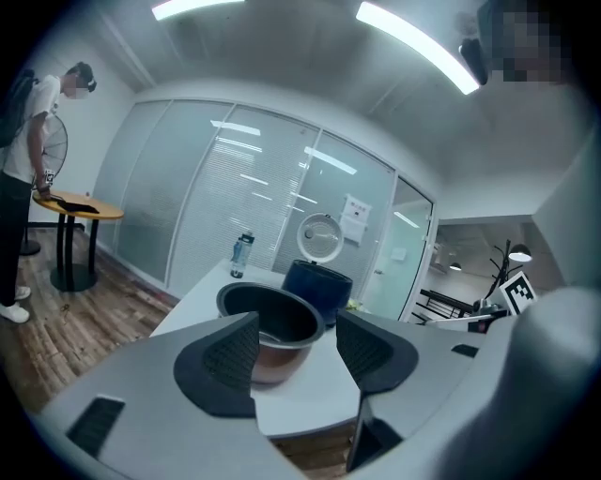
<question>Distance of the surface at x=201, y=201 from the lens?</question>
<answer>1260 millimeters.</answer>
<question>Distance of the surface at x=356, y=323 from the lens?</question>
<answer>71 millimeters.</answer>
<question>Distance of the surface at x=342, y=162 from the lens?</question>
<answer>1455 millimeters.</answer>
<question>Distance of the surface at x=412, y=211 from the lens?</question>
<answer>1757 millimeters.</answer>
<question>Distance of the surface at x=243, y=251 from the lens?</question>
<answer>720 millimeters.</answer>
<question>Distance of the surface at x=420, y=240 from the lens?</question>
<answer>1813 millimeters.</answer>
